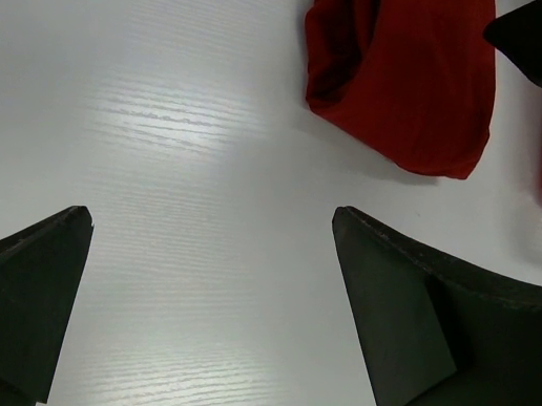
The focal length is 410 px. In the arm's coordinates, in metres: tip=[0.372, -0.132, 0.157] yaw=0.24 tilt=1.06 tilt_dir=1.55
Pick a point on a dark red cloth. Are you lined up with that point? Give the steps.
Dark red cloth: at (402, 59)
Spot straight below the gripper: (130, 216)
Gap right in the picture ~ 0.187 m
Gap up in the picture ~ 0.116 m
Picture right, in the arm's axes = (cos(yaw), sin(yaw)) = (cos(0.24), sin(0.24)) = (0.971, 0.238)
Picture up, in the arm's axes = (-sin(yaw), cos(yaw)) = (-0.238, 0.971)
Move = gap right * picture right + gap up * picture up = 0.187 * (0.971, 0.238) + 0.116 * (-0.238, 0.971) = (0.154, 0.157) m
Target = tip + move = (0.372, -0.132) + (0.154, 0.157) = (0.526, 0.025) m
Length of the move = sqrt(0.154**2 + 0.157**2) = 0.220 m
Lined up (within 0.02 m)? 0.220 >= 0.02, so no
